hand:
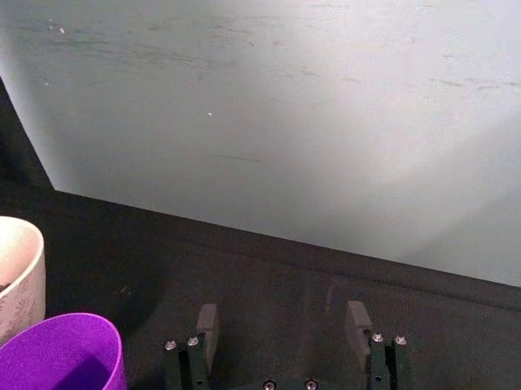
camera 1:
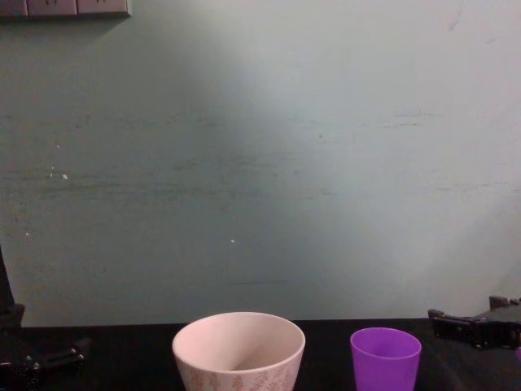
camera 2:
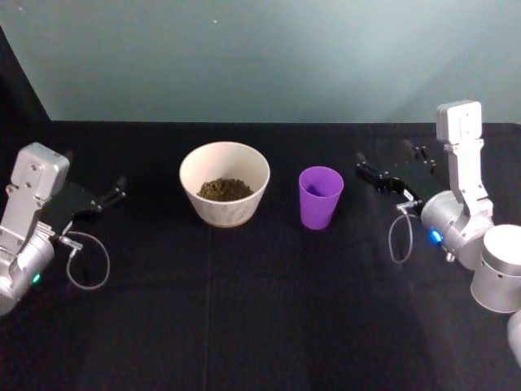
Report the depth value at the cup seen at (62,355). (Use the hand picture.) 7.6 in
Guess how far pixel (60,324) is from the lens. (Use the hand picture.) 7.2 in
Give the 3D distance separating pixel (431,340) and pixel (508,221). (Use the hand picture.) 17.7 in
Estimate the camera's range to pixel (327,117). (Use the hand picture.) 23.1 in
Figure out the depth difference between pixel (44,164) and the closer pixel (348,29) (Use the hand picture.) 13.7 in
